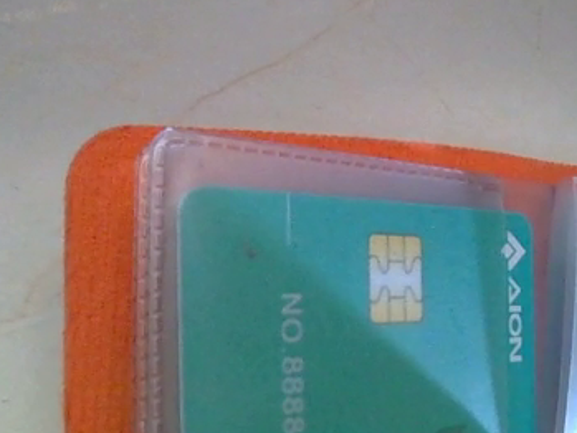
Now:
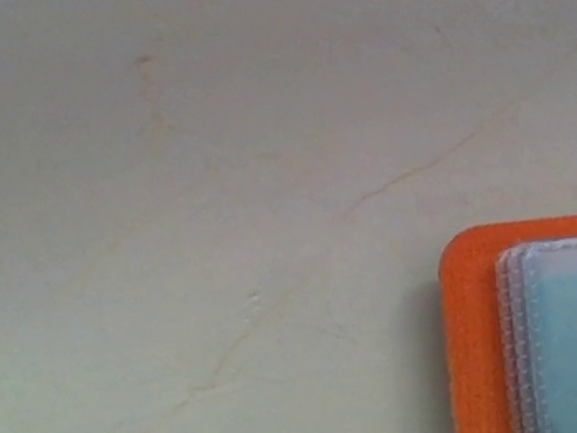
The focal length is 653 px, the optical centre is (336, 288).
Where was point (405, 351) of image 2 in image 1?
hidden
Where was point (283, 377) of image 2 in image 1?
hidden
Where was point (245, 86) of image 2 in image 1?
out of view
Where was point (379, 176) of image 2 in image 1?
[218, 74]
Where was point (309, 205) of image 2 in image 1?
[137, 106]
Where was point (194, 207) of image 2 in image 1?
out of view
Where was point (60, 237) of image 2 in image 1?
out of view
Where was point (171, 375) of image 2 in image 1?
out of view
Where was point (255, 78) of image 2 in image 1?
out of view
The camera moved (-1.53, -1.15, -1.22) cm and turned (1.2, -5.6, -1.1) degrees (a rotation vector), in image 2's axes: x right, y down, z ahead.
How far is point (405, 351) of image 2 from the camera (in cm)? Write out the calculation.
Same point in image 1: hidden, so can't triangulate
Depth ≈ 11.3 cm
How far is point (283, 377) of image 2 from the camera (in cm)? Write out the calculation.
Same point in image 1: hidden, so can't triangulate
Depth ≈ 11.1 cm
